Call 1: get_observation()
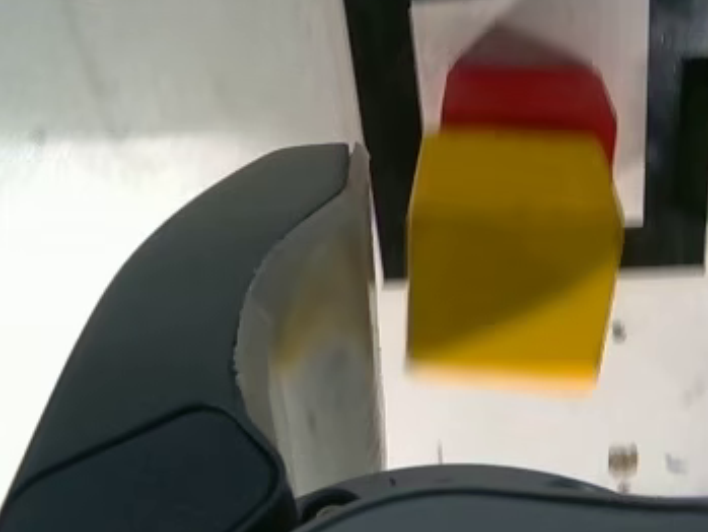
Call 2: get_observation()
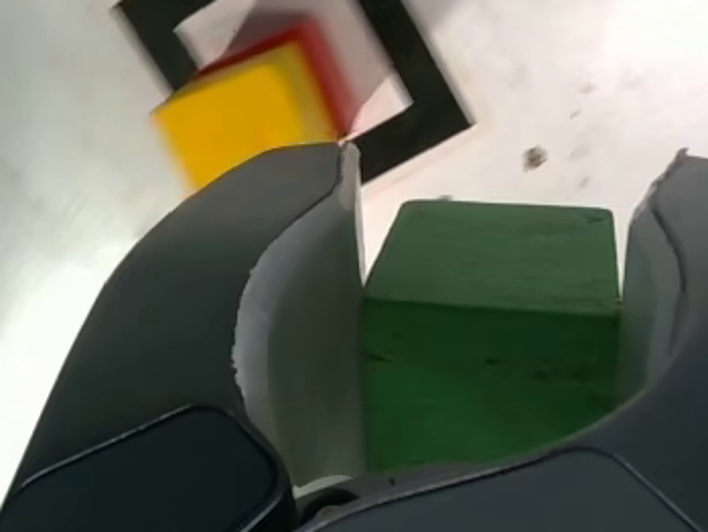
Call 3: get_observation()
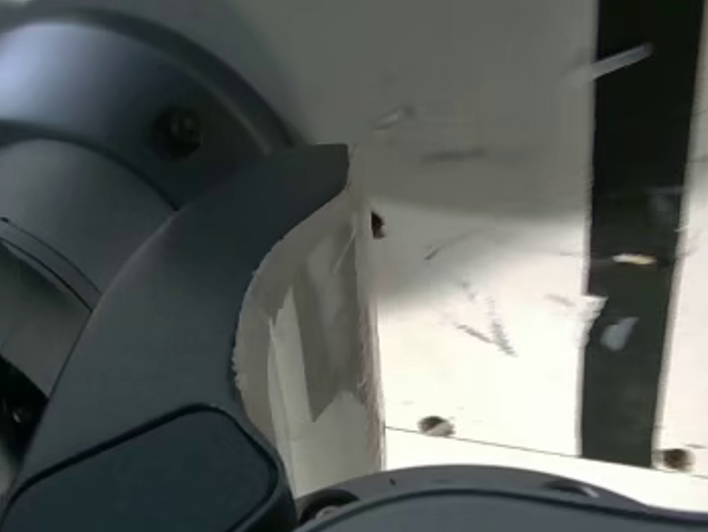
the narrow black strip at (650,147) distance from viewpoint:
16.3 cm
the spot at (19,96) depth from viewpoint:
18.1 cm
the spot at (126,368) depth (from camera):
8.0 cm
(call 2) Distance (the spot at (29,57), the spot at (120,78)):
3.6 cm
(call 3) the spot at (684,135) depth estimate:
15.9 cm
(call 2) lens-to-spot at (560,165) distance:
30.3 cm
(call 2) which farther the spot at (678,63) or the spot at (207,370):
The spot at (678,63)
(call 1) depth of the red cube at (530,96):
18.9 cm
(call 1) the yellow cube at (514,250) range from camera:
15.1 cm
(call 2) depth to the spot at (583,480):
6.0 cm
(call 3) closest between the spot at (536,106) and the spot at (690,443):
The spot at (536,106)
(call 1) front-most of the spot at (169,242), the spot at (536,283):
The spot at (169,242)
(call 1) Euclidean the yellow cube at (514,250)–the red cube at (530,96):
5.5 cm
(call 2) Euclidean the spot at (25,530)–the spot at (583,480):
4.5 cm
